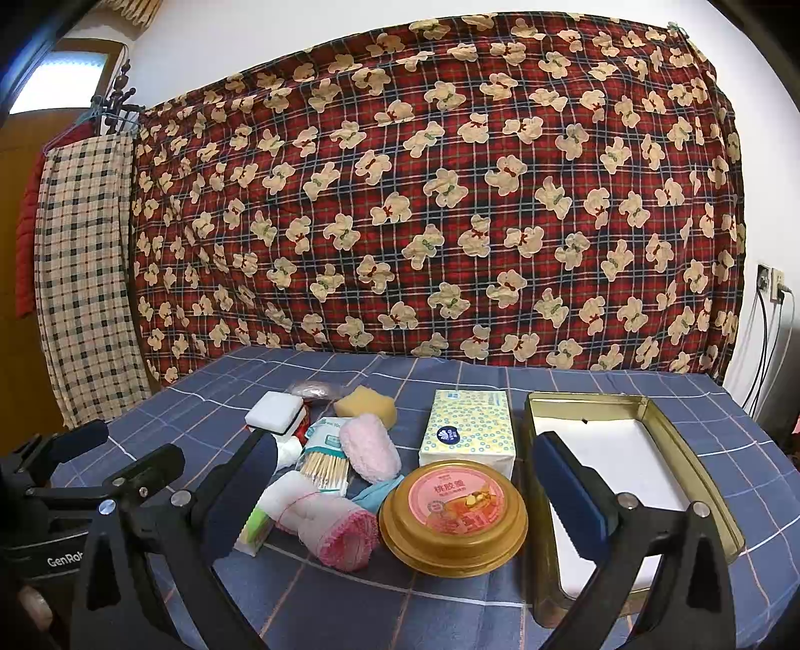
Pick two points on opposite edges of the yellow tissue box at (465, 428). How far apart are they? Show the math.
Physical size ~ 8.9 cm
Edge pixels: (427, 423), (513, 435)
Apparent size = sqrt((513 - 427)**2 + (435 - 423)**2) = 87 px
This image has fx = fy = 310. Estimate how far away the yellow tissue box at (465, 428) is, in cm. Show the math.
Distance from the camera = focal length * physical size / apparent size = 310 * 8.9 / 87 = 31.7 cm
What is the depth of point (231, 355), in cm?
64.5
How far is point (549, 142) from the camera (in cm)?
40.5
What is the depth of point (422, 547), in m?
0.176
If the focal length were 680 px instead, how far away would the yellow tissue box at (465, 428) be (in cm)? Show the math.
Distance from the camera = focal length * physical size / apparent size = 680 * 8.9 / 87 = 69.6 cm
